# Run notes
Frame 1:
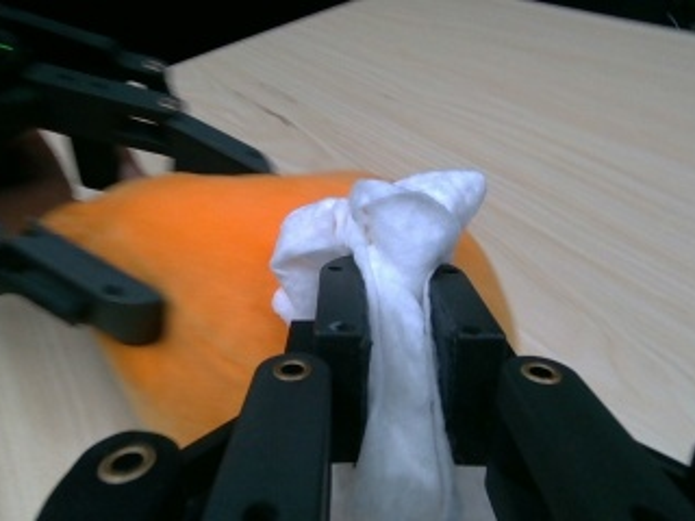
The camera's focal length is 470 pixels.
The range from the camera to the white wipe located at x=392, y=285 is 92mm.
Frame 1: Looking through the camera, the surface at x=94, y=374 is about 214mm away.
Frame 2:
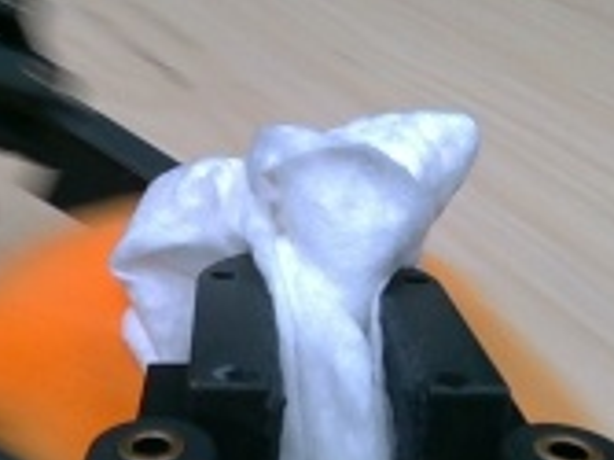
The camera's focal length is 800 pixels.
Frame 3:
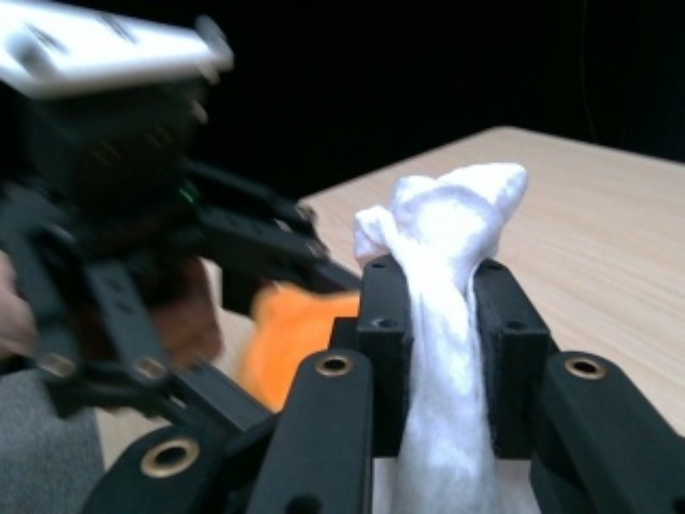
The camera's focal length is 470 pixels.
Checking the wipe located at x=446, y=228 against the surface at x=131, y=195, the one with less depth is the wipe located at x=446, y=228.
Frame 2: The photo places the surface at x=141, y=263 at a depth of 109mm.
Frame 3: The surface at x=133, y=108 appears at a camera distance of 157mm.
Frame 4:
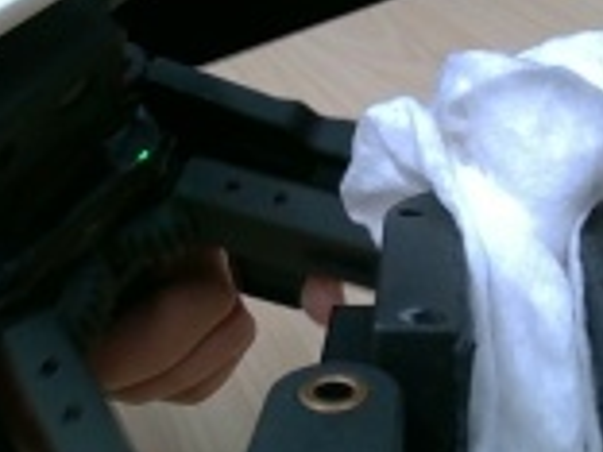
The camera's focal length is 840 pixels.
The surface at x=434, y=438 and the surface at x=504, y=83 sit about 49mm from each other.
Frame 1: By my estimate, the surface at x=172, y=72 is 474mm from the camera.
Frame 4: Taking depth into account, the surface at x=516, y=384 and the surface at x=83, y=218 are 108mm apart.
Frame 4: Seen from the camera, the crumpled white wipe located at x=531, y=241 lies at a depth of 90mm.
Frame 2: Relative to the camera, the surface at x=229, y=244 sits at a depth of 104mm.
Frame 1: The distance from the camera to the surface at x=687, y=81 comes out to 358mm.
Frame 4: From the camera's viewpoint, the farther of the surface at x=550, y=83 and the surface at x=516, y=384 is the surface at x=550, y=83.
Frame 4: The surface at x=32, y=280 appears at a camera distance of 164mm.
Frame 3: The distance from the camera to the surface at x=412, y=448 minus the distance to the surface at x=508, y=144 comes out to -548mm.
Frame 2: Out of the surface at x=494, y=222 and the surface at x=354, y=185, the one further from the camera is the surface at x=494, y=222.
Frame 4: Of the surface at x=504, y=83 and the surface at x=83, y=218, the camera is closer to the surface at x=504, y=83.
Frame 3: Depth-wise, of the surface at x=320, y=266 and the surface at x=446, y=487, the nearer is the surface at x=446, y=487.
